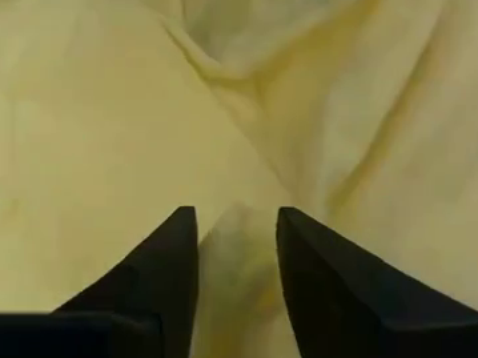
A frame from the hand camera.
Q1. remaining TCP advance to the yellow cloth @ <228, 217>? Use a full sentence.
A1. For the fingertips to be even with the yellow cloth @ <228, 217>, the arm must advance 4.8 cm.

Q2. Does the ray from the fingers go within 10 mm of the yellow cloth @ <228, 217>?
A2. no

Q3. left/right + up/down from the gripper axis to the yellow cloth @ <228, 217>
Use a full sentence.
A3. The sideways and vertical offset from the gripper's axis to the yellow cloth @ <228, 217> is 0.4 cm to the right and 2.6 cm down.

